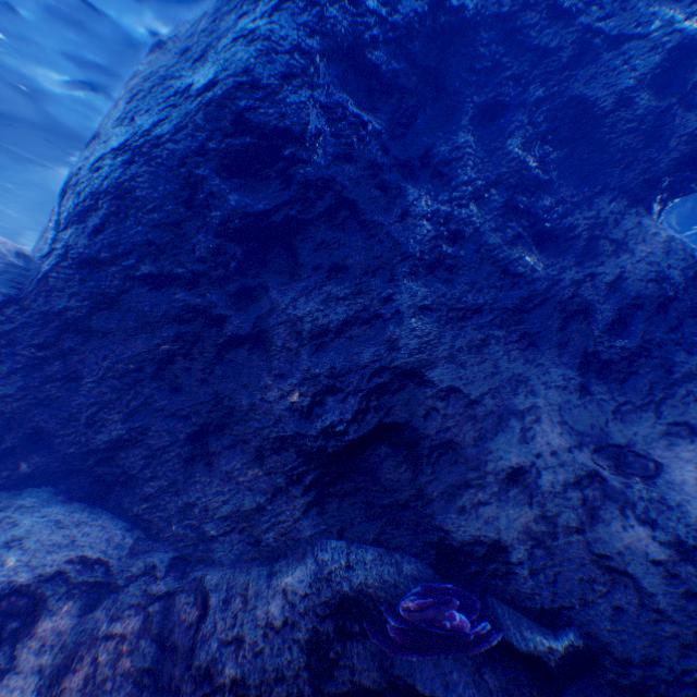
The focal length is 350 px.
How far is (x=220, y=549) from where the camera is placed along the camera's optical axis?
144 inches

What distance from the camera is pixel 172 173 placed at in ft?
12.6

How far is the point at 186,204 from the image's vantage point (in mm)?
3959

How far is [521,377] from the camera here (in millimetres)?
4223

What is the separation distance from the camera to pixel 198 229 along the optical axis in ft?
13.3

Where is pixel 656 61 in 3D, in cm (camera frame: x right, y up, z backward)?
(382, 356, -433)

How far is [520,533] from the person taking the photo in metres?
3.30

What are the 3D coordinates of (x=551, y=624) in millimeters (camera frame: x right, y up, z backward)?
(1737, -2361, -2980)

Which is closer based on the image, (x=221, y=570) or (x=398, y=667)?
(x=398, y=667)

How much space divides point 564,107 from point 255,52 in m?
3.99

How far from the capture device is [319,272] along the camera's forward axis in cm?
426

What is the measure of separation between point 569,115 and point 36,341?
714 cm

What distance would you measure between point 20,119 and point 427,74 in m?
9.81

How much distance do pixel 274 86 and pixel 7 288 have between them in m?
3.81

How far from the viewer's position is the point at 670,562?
279cm

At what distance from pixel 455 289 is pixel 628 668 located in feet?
12.3

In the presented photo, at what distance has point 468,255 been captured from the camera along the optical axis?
4.54 meters

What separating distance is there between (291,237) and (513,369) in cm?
314

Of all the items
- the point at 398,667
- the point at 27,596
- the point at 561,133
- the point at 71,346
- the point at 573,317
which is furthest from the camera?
the point at 561,133

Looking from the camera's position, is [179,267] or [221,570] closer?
[221,570]

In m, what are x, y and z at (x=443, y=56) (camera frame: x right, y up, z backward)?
(1.22, 3.75, -4.46)

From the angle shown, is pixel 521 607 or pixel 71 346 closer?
pixel 521 607

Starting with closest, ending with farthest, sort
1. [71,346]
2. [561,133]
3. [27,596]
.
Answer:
[27,596], [71,346], [561,133]
